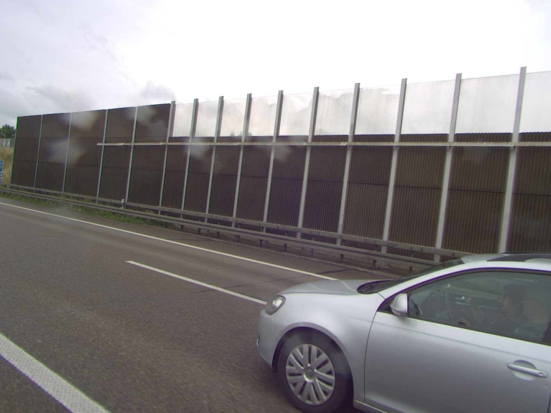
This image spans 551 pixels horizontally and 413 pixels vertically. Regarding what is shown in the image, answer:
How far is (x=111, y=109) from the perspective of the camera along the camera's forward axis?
81.7ft

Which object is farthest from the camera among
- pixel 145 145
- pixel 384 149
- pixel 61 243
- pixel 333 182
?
pixel 145 145

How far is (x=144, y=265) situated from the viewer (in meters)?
7.92

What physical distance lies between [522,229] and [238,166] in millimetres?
12653

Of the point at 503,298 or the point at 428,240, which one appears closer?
the point at 503,298

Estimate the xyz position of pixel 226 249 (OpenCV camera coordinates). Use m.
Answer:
(-1.88, 1.59, 13.18)

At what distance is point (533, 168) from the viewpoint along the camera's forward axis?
1074 cm

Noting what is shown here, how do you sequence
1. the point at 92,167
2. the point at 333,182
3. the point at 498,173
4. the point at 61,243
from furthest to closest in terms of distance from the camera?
1. the point at 92,167
2. the point at 333,182
3. the point at 498,173
4. the point at 61,243

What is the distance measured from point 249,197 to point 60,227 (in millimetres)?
7981

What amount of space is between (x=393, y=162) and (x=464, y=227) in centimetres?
354

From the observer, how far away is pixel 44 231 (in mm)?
11578

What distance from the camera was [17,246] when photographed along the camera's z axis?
328 inches

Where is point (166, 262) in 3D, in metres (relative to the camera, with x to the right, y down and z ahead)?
(-2.76, 1.36, 8.77)

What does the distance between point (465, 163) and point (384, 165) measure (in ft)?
9.63

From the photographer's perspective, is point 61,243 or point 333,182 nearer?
point 61,243

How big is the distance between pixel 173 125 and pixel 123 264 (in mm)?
15338

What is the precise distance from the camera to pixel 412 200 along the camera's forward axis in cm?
1281

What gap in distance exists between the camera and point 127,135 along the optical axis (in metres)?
23.6

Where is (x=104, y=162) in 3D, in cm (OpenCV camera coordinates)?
(-1211, -296, 2497)

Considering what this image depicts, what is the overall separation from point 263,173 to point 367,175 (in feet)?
17.4

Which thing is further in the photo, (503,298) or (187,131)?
(187,131)

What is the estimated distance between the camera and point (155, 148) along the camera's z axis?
21778 millimetres

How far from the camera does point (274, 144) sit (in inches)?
641
